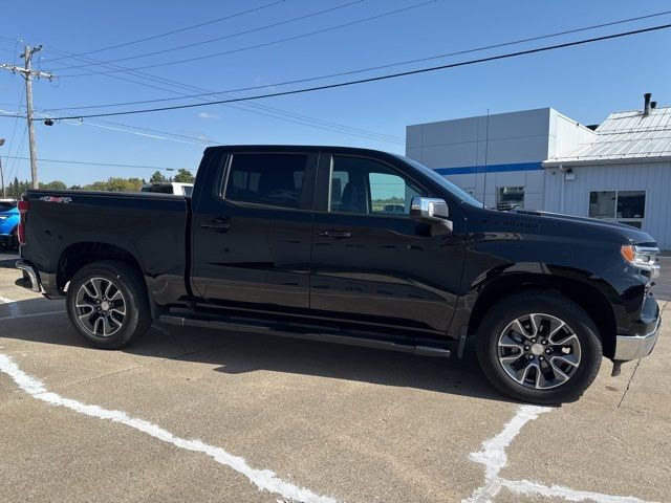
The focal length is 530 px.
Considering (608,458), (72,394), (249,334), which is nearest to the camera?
(608,458)

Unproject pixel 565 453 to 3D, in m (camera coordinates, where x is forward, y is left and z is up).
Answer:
(3.38, -1.47, -1.29)

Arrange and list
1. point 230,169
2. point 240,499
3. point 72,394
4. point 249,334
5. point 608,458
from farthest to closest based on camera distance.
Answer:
1. point 249,334
2. point 230,169
3. point 72,394
4. point 608,458
5. point 240,499

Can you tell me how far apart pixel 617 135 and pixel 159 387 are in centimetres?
2383

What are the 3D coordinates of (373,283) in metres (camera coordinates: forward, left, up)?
(4.38, -0.32, -0.26)

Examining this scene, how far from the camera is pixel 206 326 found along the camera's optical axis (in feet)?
16.3

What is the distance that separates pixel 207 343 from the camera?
571 cm

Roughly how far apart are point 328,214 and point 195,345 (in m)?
2.24

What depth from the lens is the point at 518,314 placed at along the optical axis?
4.10 meters

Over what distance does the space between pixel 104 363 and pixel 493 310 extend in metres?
3.57

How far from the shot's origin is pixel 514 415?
3.96m

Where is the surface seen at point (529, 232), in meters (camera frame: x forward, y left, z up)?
(4.05, -1.49, 0.15)

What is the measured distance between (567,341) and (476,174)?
20.3 metres

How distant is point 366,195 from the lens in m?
4.54

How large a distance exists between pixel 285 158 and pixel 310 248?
2.98 feet

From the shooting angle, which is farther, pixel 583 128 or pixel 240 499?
pixel 583 128

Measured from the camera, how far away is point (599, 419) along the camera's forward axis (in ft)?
12.8

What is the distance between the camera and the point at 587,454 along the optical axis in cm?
337

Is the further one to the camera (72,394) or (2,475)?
(72,394)

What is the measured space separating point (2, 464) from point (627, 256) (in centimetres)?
432

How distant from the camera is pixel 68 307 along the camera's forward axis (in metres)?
5.45

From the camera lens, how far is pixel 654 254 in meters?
4.08

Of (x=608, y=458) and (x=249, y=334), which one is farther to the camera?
(x=249, y=334)
